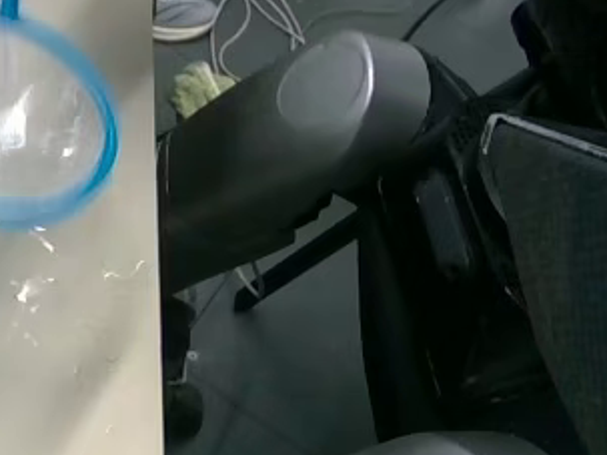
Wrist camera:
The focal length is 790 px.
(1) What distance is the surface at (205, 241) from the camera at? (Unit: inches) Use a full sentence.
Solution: Looking through the camera, the surface at (205, 241) is about 20.2 in away.
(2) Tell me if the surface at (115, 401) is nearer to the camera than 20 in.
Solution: Yes
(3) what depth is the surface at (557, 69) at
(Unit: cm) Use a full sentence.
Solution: Measured from the camera, the surface at (557, 69) is 45.0 cm away.
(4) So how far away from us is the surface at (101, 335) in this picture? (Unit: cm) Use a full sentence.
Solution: From the viewpoint of this photo, the surface at (101, 335) is 24.7 cm away.
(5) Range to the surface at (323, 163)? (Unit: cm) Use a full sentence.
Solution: The surface at (323, 163) has a depth from the camera of 45.6 cm.
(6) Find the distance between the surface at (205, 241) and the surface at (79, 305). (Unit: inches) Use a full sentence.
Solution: The vector from the surface at (205, 241) to the surface at (79, 305) has a length of 10.5 in.
